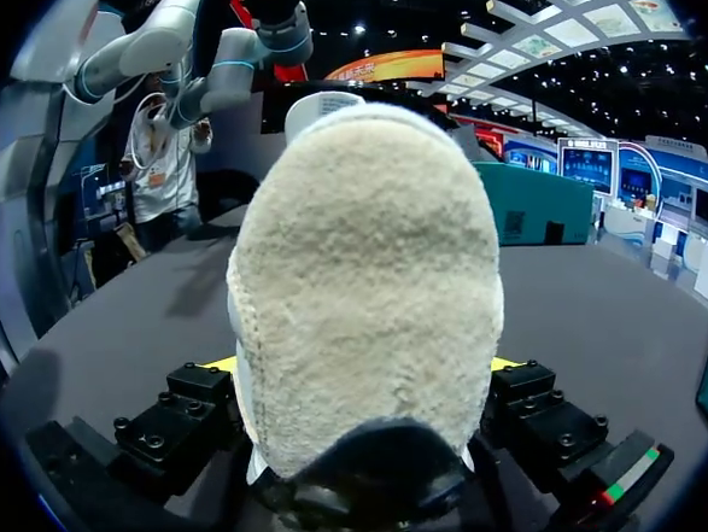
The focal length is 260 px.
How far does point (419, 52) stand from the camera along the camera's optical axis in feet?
10.985

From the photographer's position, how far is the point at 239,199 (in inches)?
95.54

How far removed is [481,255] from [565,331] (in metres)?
0.199

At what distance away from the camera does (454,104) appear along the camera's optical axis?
15.771 feet

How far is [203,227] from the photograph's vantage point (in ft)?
1.816

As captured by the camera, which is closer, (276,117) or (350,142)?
(350,142)

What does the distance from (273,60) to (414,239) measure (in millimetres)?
550

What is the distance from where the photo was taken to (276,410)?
0.150ft

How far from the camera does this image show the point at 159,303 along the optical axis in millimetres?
214

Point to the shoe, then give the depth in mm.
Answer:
(368, 285), 46 mm

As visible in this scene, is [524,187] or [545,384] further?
[524,187]

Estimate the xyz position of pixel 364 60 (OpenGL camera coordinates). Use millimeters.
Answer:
(173, 3587, -3420)

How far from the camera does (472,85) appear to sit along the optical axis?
4.439m

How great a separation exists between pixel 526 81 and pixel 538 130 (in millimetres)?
1396

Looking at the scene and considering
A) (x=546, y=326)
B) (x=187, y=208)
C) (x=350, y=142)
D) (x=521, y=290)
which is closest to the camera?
(x=350, y=142)

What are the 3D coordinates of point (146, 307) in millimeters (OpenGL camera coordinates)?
(-221, -44, -204)

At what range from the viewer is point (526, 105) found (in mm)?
4419

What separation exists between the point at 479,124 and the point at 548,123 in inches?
88.13
